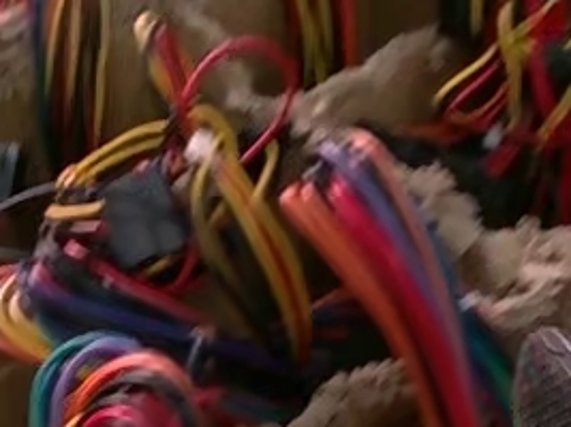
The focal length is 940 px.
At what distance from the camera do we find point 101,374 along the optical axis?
163 mm

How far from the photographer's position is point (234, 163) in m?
0.222

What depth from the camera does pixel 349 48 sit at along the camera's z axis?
35.8cm

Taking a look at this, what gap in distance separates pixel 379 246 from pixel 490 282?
0.059 metres

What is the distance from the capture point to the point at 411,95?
0.303m

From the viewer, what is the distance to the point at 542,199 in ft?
1.040

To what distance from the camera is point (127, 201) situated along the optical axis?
0.710 feet

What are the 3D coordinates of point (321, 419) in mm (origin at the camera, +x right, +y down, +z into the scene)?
(7, 45, 204)

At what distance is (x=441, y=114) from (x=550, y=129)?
0.033 m

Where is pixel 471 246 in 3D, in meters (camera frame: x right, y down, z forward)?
(0.047, 0.009, 0.248)

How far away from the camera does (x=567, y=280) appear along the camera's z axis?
22.6cm

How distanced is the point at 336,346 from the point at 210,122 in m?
0.061

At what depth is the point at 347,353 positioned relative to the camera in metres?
0.225

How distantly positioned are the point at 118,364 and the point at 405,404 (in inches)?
3.02

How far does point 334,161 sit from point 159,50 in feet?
0.166

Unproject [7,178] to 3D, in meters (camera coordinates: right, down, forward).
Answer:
(-0.078, -0.010, 0.257)

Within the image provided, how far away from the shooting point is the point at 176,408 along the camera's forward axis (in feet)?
0.527

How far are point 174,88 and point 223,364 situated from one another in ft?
0.216
